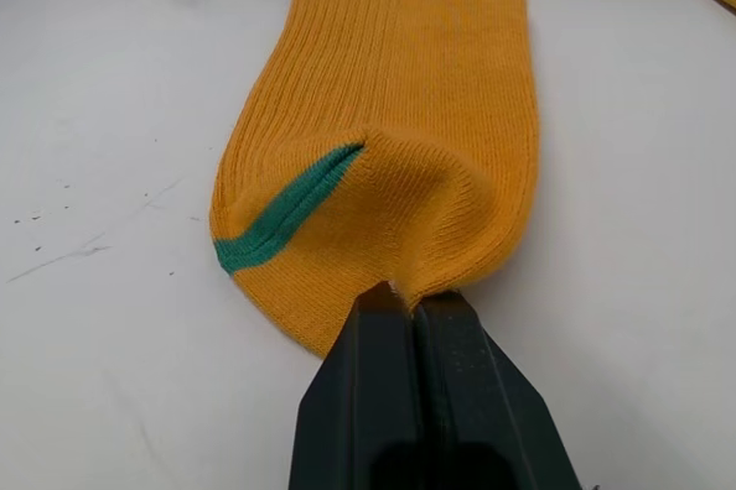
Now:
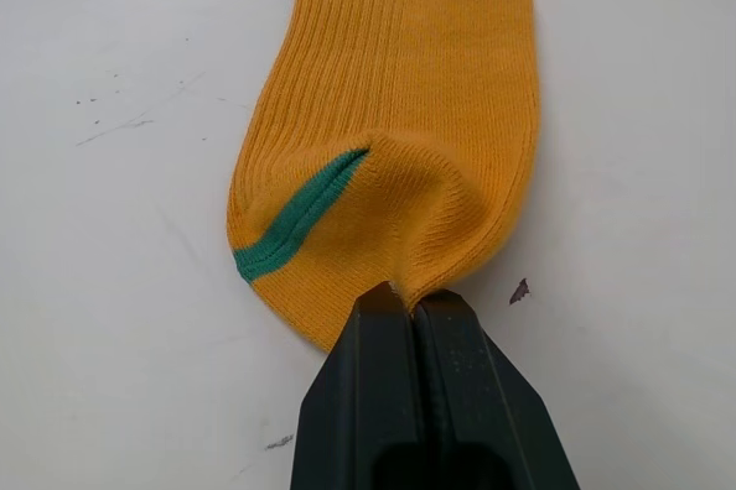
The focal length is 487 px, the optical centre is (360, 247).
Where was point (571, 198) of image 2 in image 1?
[640, 370]
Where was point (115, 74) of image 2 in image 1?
[62, 188]
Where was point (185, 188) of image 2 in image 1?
[142, 355]
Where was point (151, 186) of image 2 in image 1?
[98, 350]
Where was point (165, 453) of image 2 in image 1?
out of view
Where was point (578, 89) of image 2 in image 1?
[627, 215]
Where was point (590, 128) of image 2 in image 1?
[649, 268]
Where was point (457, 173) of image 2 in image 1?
moved
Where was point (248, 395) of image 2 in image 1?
out of view
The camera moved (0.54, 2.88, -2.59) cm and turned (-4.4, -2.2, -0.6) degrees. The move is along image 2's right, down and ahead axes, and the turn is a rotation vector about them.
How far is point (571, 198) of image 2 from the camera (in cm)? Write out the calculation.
In image 1: (640, 370)
Lens distortion: small
Corrected for the turn = (640, 370) rotated by (4.4, 2.2, 0.6) degrees = (659, 336)
Shift in y = 336 − 198 = 138 px
Pixels from centre = 336 − 247 = 89 px
Depth = (focal length × move down − pixels from centre × move ahead) / shift = (487 × 2.88 − 89 × (-2.59)) / 138 = (1402.56 − (-230.51)) / 138 = 1633.07 / 138 = 11.8 cm
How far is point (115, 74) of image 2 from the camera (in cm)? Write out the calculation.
In image 1: (62, 188)
Lens distortion: small
Corrected for the turn = (62, 188) rotated by (4.4, 2.2, 0.6) degrees = (84, 148)
Shift in y = 148 − 74 = 74 px
Pixels from centre = 148 − 247 = -99 px
Depth = (focal length × move down − pixels from centre × move ahead) / shift = (487 × 2.88 − (-99) × (-2.59)) / 74 = (1402.56 − 256.41) / 74 = 1146.15 / 74 = 15.5 cm
